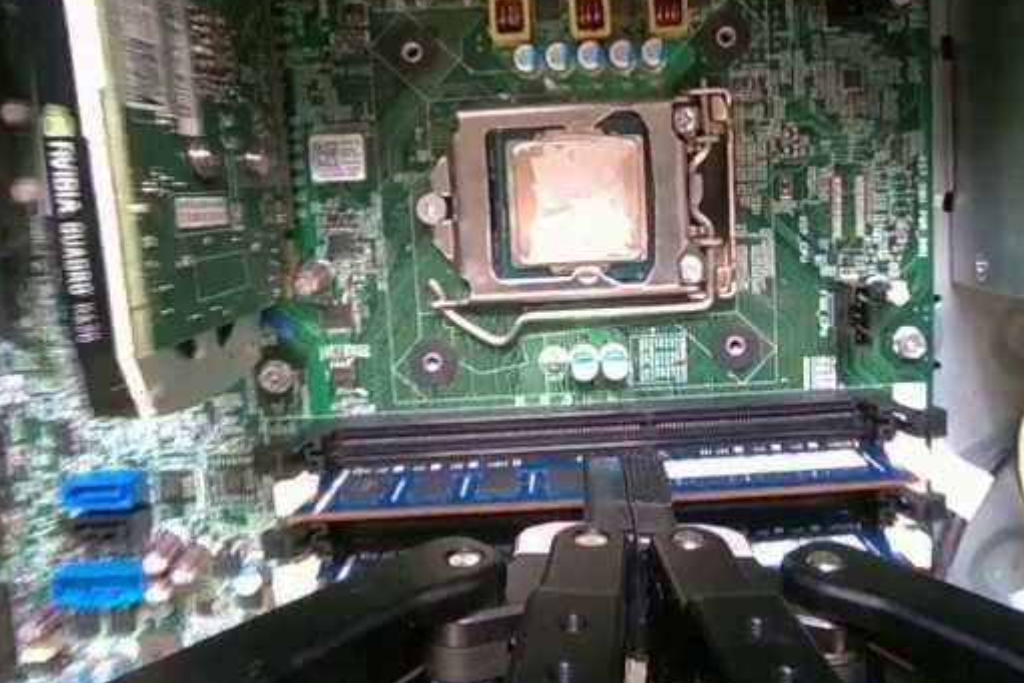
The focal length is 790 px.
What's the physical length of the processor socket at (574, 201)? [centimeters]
7.4cm
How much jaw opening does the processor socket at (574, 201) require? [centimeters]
5.1cm
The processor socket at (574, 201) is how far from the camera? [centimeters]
18.8cm
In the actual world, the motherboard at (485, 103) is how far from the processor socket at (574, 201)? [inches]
1.3in
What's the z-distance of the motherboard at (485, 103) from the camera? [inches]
7.5in
